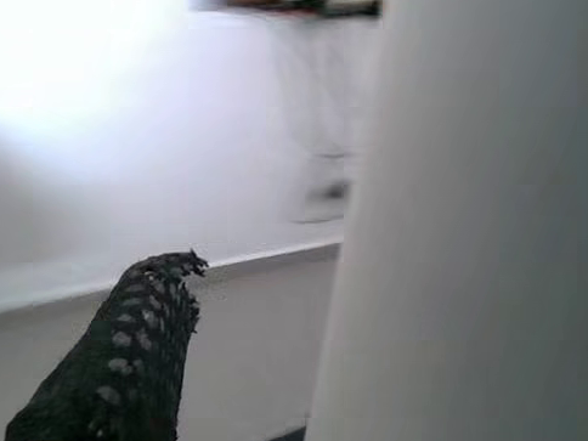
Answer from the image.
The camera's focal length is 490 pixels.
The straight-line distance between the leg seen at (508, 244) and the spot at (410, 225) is 1.5 cm.
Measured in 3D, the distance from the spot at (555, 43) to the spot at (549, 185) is 1.8 cm.
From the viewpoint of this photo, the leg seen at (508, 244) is 6.8 cm away.
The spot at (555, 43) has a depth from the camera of 6.6 cm.
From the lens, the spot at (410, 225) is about 7.7 cm away.
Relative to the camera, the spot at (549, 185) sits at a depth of 6.6 cm.
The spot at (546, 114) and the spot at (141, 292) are 6.7 cm apart.
